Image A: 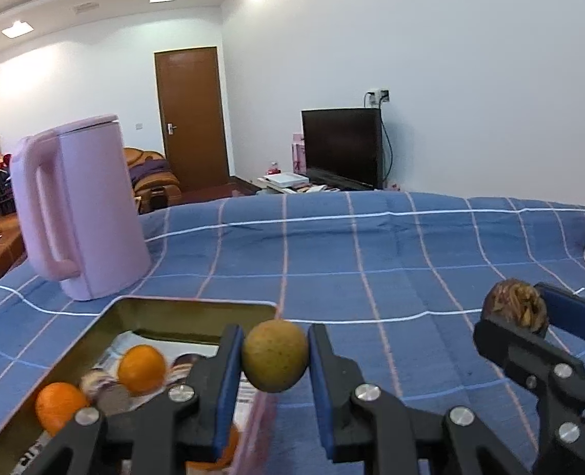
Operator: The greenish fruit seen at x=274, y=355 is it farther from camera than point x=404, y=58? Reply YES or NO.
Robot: NO.
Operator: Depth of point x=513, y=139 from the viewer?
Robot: 3.2ft.
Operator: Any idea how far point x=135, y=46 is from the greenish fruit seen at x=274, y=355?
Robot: 15.0ft.
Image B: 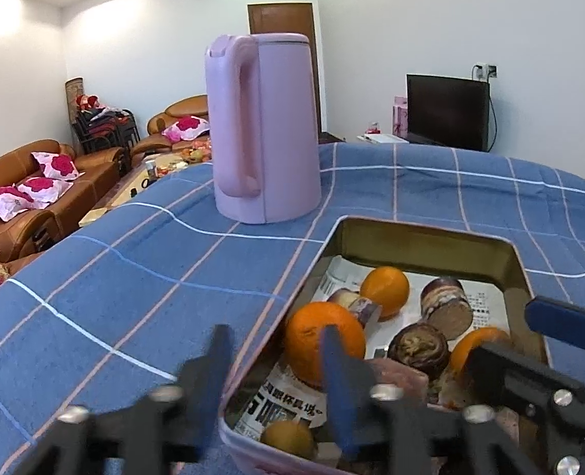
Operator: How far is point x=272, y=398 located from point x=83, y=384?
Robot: 0.4ft.
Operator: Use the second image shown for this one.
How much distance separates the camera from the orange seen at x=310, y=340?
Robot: 0.5ft.
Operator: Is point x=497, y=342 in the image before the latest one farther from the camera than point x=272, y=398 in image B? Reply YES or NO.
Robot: NO.
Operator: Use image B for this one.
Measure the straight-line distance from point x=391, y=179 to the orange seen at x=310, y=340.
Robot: 1.0ft.
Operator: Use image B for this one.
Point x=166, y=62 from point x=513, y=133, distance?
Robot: 12.8ft.
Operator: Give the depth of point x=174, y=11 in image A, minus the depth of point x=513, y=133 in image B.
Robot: 6.7ft.
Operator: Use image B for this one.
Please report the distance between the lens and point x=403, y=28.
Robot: 6.4ft.
